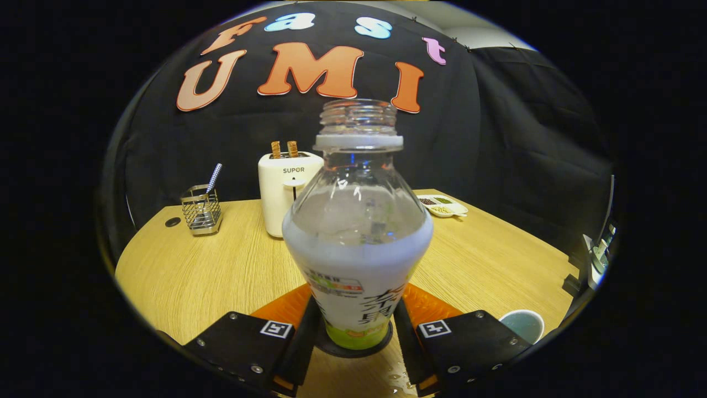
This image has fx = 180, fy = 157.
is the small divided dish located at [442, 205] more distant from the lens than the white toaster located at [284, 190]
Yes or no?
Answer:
Yes
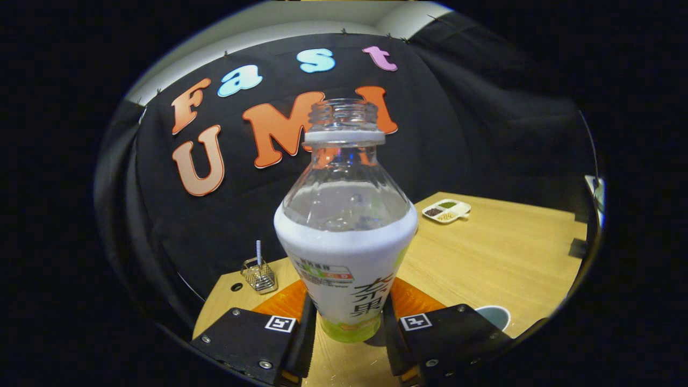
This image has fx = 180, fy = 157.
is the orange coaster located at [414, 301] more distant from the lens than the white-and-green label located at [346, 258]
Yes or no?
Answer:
Yes
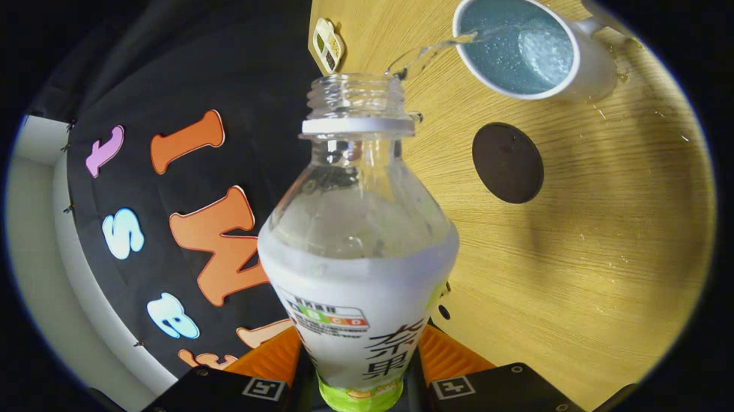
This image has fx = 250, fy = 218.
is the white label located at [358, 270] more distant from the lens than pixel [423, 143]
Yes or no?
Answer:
No
